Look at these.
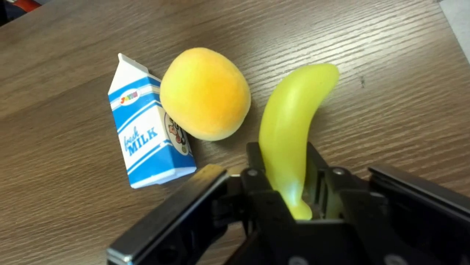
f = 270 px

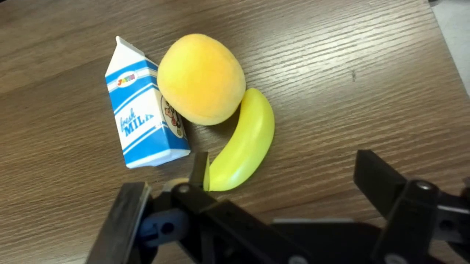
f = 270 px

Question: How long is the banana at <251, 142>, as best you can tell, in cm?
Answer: It's about 8.1 centimeters long.

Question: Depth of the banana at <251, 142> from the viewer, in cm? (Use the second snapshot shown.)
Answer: Roughly 20.6 centimeters from the viewpoint.

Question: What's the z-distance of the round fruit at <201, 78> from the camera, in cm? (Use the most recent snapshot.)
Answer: I'd estimate 18.0 centimeters.

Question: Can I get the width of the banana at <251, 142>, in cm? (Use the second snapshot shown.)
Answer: Around 3.0 centimeters, I'd say.

